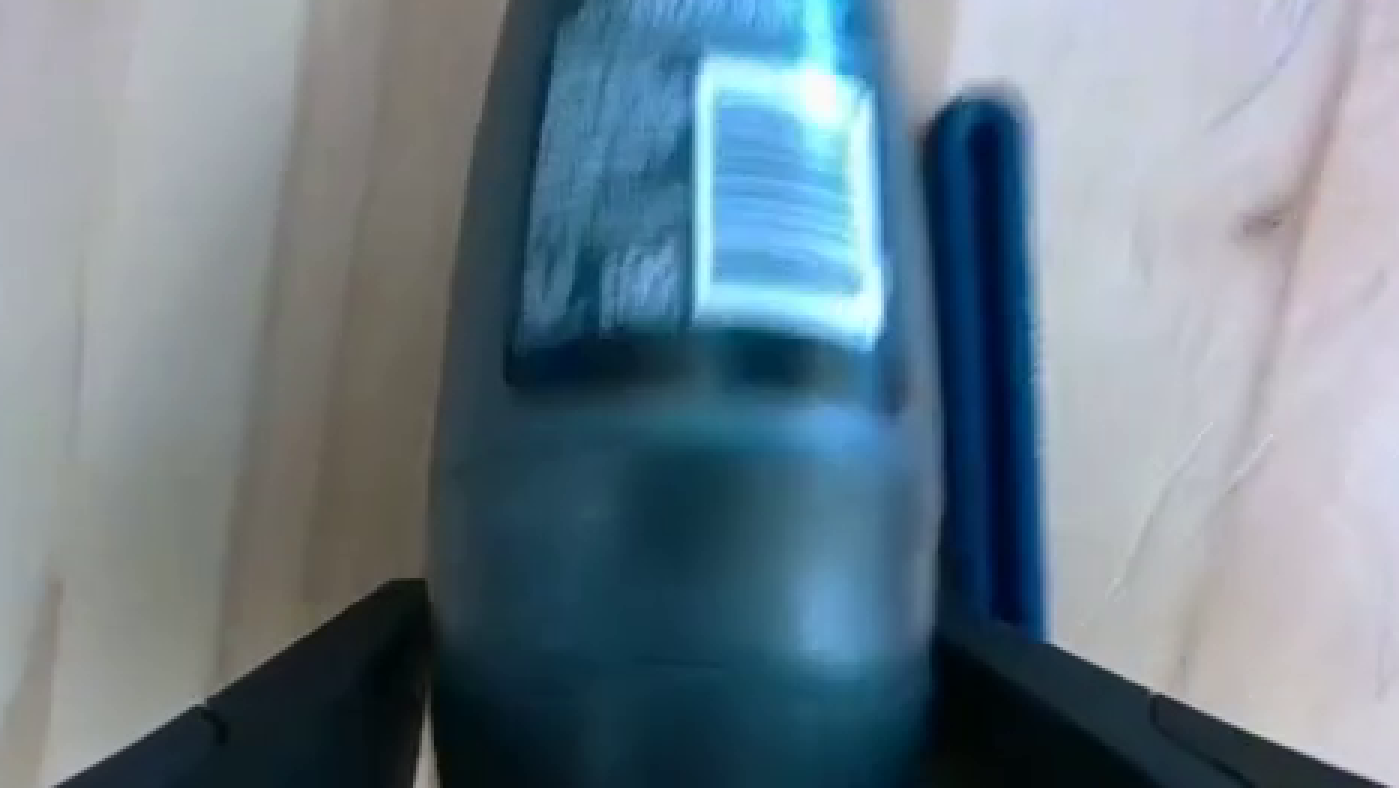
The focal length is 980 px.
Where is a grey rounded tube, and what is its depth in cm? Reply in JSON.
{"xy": [684, 441], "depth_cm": 7.3}
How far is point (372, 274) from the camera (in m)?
0.106
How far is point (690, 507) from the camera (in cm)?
7.3
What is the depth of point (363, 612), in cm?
9.5
